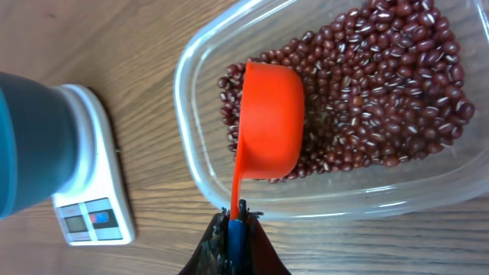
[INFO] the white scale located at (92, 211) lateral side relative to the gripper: left
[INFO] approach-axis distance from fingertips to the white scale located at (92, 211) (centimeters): 17.9
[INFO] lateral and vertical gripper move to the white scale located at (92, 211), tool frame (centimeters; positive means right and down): (-19.7, 15.1)
